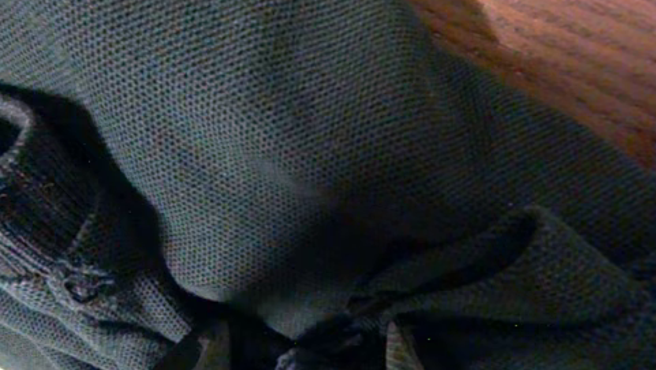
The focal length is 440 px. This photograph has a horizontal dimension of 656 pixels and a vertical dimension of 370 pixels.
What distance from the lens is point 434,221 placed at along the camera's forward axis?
0.088 meters

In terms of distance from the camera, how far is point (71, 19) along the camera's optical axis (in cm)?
7.7

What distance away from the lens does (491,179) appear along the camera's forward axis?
0.281 ft

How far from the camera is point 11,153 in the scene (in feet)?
0.286

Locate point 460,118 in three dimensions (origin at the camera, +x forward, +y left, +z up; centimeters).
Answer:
(8.4, -2.5, 1.3)

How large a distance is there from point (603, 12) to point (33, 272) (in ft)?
0.395

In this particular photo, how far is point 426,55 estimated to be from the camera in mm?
81

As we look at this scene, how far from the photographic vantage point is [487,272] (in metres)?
0.086

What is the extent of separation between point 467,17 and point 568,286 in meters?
0.053

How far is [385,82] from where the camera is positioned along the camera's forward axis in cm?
7.9

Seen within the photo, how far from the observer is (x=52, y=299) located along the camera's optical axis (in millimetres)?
95

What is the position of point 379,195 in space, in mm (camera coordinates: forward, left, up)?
(85, -10, -2)

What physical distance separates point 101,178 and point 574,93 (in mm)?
95

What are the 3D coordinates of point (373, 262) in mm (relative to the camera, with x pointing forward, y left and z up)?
(94, -9, -16)

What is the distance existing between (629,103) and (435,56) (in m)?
0.034

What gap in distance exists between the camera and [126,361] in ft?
0.328

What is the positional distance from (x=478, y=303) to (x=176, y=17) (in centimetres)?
7.6

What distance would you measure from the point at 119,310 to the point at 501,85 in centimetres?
9.2
